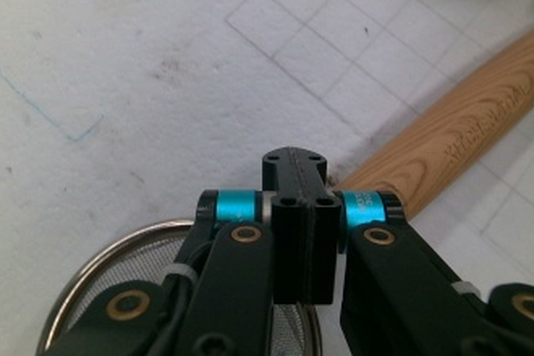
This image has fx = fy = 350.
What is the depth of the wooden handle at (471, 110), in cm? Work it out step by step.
True size: about 2.2 cm
Edge pixels: (453, 89), (496, 140)
Size in the image = sqrt((496 - 453)^2 + (140 - 89)^2) = 67 px
Distance = focal length * true size / size in the image = 350 * 2.2 / 67 = 11.5 cm
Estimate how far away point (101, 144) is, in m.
0.122
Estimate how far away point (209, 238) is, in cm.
7.5
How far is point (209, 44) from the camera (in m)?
0.132
